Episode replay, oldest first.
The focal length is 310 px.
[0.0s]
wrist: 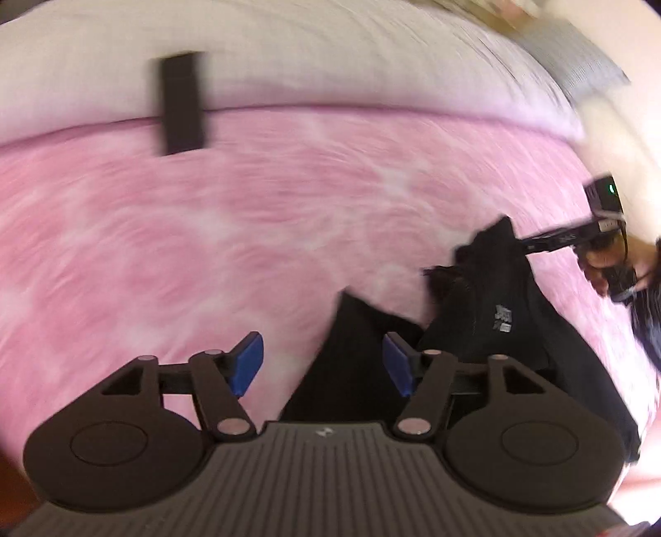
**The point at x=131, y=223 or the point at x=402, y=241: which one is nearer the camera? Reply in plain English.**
The point at x=131, y=223 and the point at x=402, y=241 differ in depth, and the closer of them is the point at x=131, y=223.

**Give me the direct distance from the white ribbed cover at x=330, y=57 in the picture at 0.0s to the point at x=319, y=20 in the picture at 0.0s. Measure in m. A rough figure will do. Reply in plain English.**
The white ribbed cover at x=330, y=57 in the picture at 0.0s and the point at x=319, y=20 in the picture at 0.0s sit about 0.11 m from each other.

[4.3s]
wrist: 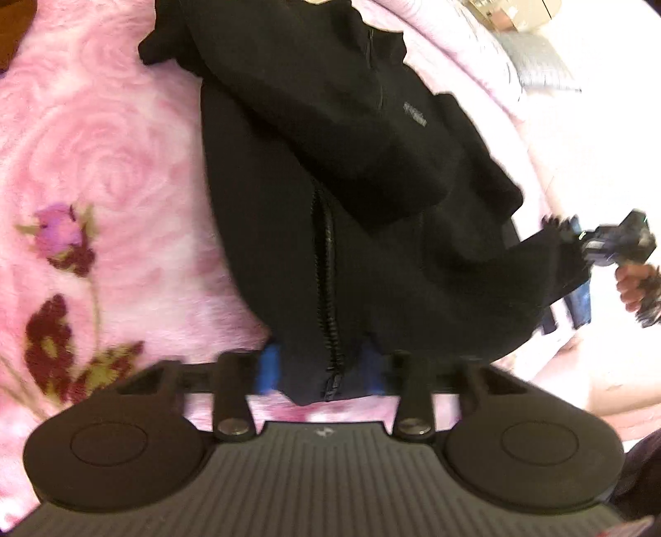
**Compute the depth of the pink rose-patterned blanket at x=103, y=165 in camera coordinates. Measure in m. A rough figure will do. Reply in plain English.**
The pink rose-patterned blanket at x=103, y=165 has a depth from the camera of 0.15 m.

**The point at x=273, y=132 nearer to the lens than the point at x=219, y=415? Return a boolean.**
False

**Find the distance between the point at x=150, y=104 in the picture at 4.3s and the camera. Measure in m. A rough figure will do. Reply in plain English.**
The range from the camera to the point at x=150, y=104 in the picture at 4.3s is 0.18 m.

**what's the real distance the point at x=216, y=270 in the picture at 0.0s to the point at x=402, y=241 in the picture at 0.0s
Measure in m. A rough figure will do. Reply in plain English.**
The distance separating the point at x=216, y=270 in the picture at 0.0s and the point at x=402, y=241 in the picture at 0.0s is roughly 0.24 m.

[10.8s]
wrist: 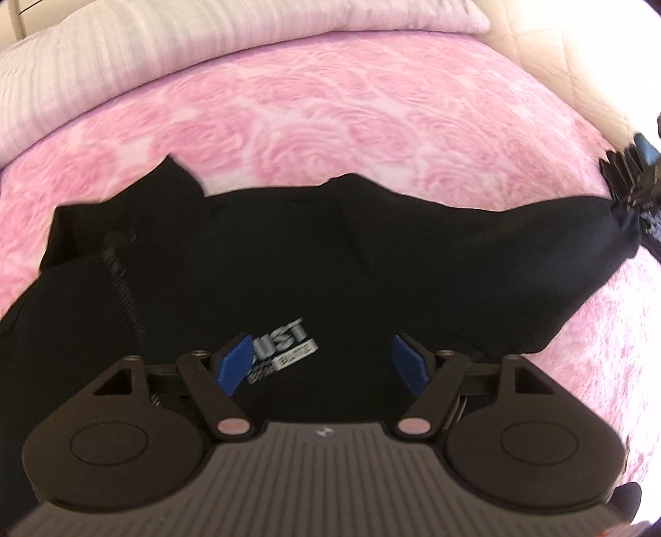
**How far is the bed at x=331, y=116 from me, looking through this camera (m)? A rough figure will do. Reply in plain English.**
Measured from the camera, the bed at x=331, y=116 is 0.39 m away.

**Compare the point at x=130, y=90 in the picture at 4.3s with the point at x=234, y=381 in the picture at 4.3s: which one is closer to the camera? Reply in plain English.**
Of the two, the point at x=130, y=90 in the picture at 4.3s and the point at x=234, y=381 in the picture at 4.3s, the one nearest the camera is the point at x=234, y=381 in the picture at 4.3s.

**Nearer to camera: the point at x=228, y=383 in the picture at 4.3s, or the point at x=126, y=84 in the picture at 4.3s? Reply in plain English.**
In the comparison between the point at x=228, y=383 in the picture at 4.3s and the point at x=126, y=84 in the picture at 4.3s, the closer to the camera is the point at x=228, y=383 in the picture at 4.3s.

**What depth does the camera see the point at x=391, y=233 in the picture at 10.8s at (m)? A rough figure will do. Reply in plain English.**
The point at x=391, y=233 in the picture at 10.8s appears at a camera distance of 0.27 m.

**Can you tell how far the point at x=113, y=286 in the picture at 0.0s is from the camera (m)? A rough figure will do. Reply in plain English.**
From where the picture was taken, the point at x=113, y=286 in the picture at 0.0s is about 0.28 m away.

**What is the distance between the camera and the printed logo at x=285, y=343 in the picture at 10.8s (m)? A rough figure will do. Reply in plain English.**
In camera coordinates, the printed logo at x=285, y=343 in the picture at 10.8s has a depth of 0.23 m.

